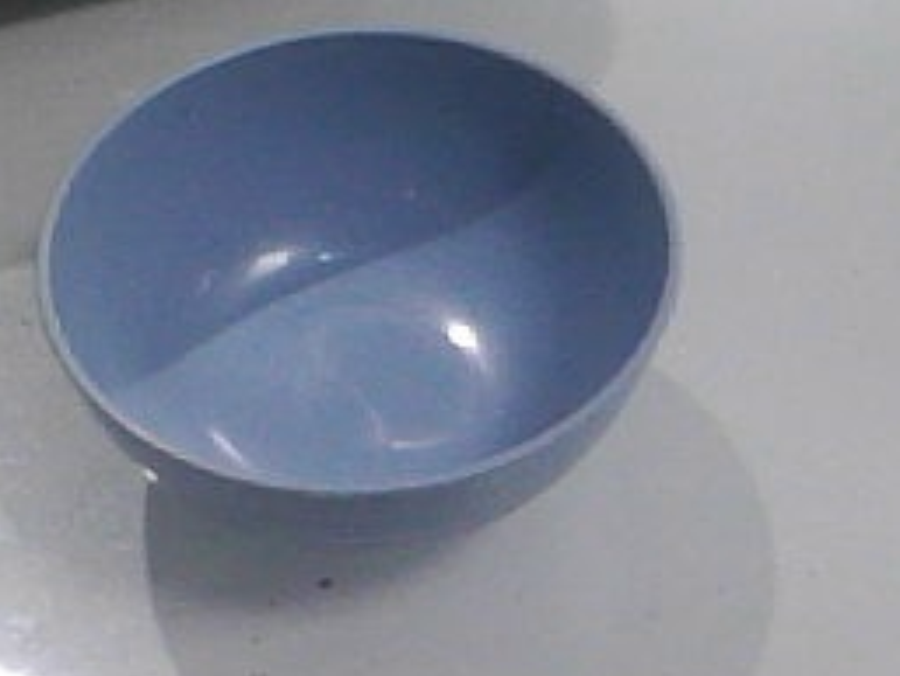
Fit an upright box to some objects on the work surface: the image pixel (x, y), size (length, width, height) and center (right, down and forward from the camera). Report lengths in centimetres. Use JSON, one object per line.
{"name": "blue bowl", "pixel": [341, 285], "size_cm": [13.5, 12.9, 5.8], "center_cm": [-2.3, -0.3, 38.6]}

